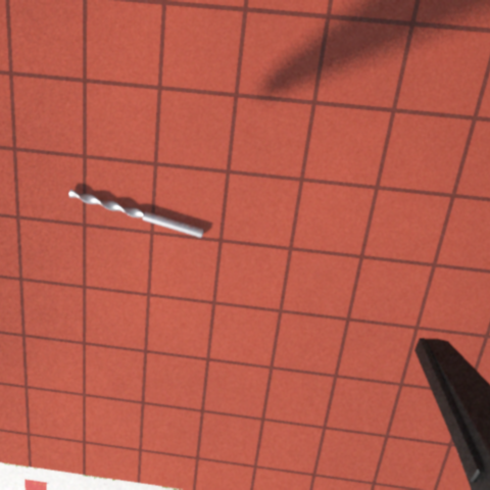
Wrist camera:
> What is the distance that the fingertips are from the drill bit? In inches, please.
About 2.7 inches straight-line.
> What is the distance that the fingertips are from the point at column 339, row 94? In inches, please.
About 3.7 inches straight-line.
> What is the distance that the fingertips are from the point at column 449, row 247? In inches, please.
About 4.1 inches straight-line.
